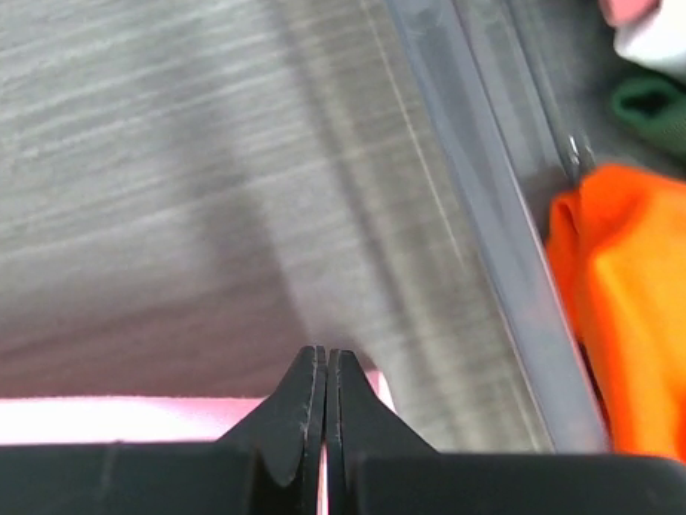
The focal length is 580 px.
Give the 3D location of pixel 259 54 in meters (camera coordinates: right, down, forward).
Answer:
(-0.029, -0.069, 0.201)

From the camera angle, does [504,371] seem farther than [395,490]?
Yes

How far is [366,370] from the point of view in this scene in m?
0.22

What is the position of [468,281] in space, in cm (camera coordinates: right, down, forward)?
(4.6, 0.9, 21.5)

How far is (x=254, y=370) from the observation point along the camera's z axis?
0.704 feet

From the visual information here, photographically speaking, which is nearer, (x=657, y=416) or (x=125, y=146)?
(x=657, y=416)

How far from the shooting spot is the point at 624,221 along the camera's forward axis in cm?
16.3

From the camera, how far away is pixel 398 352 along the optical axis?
0.22 m

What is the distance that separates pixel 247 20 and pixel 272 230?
0.07m

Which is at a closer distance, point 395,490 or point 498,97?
point 395,490

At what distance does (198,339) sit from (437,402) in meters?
0.09

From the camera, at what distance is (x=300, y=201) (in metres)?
0.21

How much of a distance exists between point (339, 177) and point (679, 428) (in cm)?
13.0

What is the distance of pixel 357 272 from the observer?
0.696 ft

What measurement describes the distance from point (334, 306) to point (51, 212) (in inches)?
4.16

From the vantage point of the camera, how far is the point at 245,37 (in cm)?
20.0

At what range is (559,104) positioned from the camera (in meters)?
0.21
